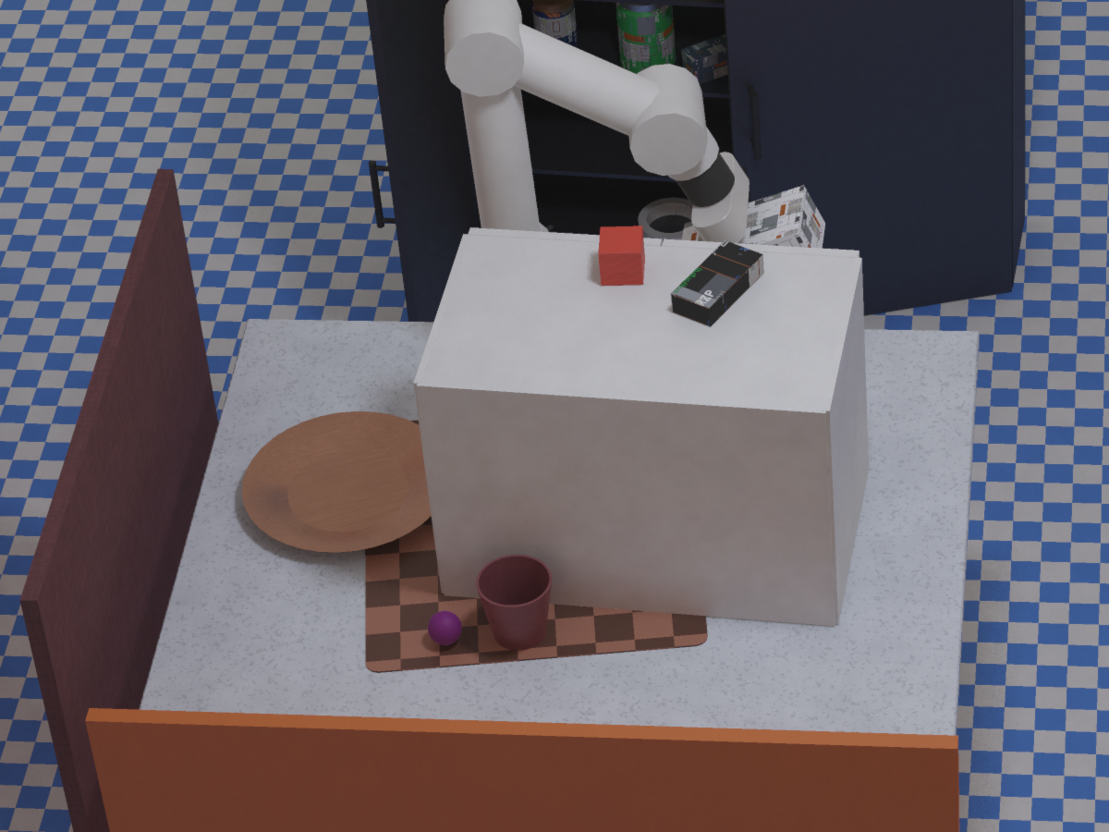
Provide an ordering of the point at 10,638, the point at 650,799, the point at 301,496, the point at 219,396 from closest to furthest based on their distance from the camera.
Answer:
the point at 650,799 → the point at 301,496 → the point at 10,638 → the point at 219,396

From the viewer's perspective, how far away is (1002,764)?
5140 millimetres

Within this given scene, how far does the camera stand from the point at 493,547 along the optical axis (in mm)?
4509

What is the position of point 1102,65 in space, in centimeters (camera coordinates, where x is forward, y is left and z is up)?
(629.4, -88.8, 56.9)

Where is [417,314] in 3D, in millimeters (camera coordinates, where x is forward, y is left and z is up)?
(5605, 198, 146)

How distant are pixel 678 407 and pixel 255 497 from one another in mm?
649

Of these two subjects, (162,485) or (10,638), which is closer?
(162,485)

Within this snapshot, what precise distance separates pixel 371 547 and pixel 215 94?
196.1cm

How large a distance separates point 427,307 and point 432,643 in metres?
1.235

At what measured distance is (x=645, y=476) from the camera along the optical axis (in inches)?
172.77

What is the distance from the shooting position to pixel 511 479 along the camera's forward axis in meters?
4.431

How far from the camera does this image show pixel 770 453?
4329 mm

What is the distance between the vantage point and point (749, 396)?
4.306 metres

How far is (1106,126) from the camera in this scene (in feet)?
20.244

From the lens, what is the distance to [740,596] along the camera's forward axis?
4485 millimetres

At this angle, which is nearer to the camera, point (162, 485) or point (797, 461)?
point (797, 461)

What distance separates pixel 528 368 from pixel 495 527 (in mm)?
219
